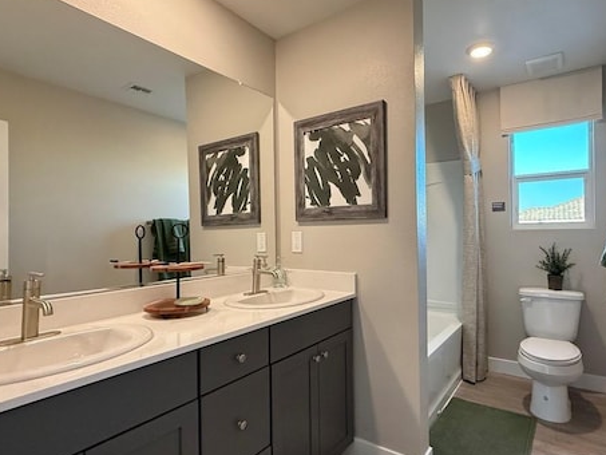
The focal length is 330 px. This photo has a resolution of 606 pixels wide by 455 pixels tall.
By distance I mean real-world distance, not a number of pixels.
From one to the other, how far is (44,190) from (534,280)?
3.14 m

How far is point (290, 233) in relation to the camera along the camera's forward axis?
208cm

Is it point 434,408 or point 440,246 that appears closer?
point 434,408

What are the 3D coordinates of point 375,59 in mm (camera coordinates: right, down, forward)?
(389, -878, 1719)

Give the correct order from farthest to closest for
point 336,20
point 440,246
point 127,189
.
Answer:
point 440,246 > point 336,20 > point 127,189

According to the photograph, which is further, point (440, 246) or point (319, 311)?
point (440, 246)

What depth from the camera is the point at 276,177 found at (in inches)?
84.3

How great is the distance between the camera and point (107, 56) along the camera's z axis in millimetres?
1519

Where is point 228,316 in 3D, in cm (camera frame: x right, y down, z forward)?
(-30, 37, 144)

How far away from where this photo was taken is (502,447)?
5.76 feet

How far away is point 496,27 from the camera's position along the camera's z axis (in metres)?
1.91

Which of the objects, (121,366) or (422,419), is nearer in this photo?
(121,366)

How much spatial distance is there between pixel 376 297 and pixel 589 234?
196 cm

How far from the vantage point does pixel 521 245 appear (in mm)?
2611

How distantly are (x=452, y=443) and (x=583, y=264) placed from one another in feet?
5.64

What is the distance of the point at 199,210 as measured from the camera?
1917 millimetres

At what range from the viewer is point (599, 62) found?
2211mm

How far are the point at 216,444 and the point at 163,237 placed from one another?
3.14 feet

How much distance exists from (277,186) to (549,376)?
81.7 inches

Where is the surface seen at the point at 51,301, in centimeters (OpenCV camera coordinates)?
(-89, 27, 133)

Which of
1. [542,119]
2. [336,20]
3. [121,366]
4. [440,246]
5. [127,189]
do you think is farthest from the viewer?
[440,246]

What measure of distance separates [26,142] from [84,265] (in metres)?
0.48

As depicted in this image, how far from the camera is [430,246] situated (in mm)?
3179
